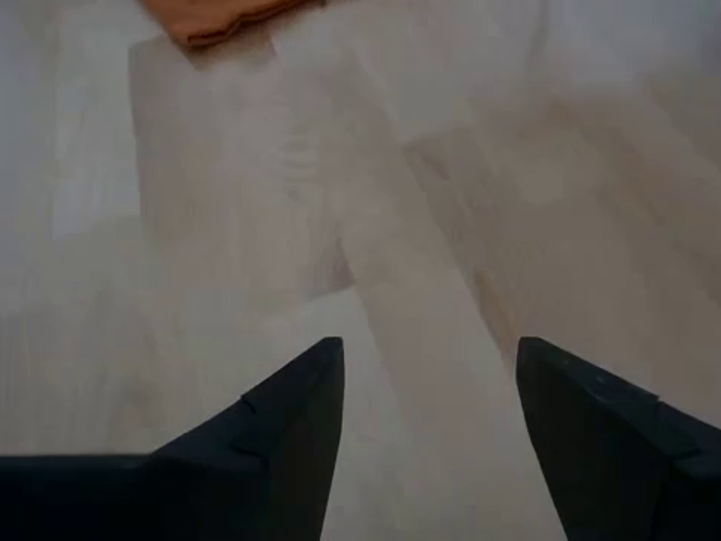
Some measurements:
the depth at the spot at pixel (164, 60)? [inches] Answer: Depth: 11.8 inches.
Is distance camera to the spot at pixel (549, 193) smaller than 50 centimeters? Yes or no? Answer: Yes.
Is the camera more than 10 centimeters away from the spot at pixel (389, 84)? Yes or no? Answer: Yes.
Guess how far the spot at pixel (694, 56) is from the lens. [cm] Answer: The camera is 25.3 centimeters from the spot at pixel (694, 56).
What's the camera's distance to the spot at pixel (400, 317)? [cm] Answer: The spot at pixel (400, 317) sits about 19.7 centimeters away.
